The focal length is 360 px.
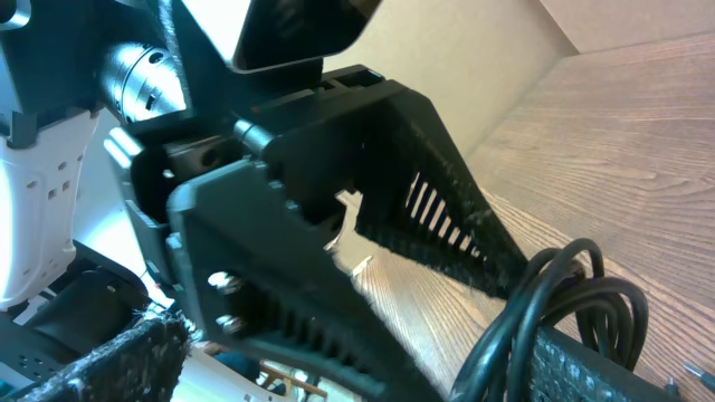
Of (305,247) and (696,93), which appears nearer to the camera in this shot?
(305,247)

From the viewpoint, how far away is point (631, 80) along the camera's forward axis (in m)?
0.60

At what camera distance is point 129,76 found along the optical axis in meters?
0.14

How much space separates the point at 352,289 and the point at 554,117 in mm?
764

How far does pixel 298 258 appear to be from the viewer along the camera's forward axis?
0.275 ft

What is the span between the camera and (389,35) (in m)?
0.80

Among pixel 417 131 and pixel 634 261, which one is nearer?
pixel 417 131

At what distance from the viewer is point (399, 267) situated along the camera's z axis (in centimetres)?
80.3

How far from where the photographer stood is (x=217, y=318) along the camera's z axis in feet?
0.34

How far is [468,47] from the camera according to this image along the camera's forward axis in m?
0.82

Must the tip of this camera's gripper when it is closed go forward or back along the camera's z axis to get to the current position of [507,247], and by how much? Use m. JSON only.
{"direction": "forward", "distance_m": 0.024}

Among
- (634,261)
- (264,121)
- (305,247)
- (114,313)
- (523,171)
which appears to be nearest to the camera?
(305,247)

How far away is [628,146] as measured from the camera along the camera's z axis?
51.1 cm

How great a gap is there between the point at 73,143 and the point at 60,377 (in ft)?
0.65

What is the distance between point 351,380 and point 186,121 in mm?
84

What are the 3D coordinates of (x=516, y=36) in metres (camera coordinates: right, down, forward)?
(0.372, -0.374, 0.828)

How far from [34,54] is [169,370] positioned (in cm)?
14.3

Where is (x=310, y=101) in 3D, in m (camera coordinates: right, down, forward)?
(-0.015, -0.032, 0.120)

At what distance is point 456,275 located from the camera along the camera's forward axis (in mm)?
137

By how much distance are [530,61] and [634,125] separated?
1.272 feet

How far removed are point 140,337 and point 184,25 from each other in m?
0.08

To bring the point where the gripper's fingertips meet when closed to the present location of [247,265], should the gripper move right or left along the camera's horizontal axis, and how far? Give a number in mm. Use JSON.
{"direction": "left", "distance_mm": 25}

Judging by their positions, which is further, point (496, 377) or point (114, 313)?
point (114, 313)

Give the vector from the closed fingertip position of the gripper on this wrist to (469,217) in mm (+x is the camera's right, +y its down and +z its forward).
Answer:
(39, -29, 28)

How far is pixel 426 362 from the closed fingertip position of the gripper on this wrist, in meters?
0.50

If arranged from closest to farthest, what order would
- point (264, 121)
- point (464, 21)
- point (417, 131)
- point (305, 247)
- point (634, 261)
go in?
point (305, 247) → point (264, 121) → point (417, 131) → point (634, 261) → point (464, 21)

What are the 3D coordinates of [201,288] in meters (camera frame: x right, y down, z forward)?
(-0.041, 0.024, 0.097)
